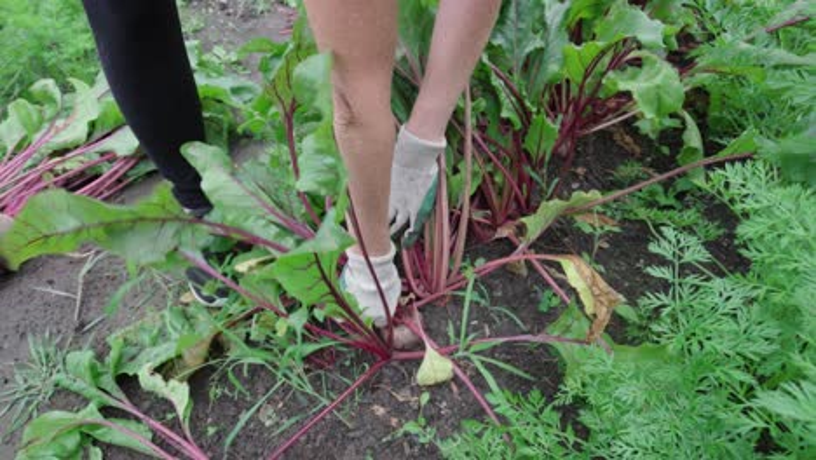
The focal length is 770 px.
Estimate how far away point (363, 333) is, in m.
0.98
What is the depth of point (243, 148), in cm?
135.6
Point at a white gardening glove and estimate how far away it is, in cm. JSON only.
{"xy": [414, 183], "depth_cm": 107.1}
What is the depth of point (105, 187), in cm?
131.6
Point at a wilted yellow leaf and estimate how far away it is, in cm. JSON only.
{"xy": [591, 293], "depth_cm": 96.8}
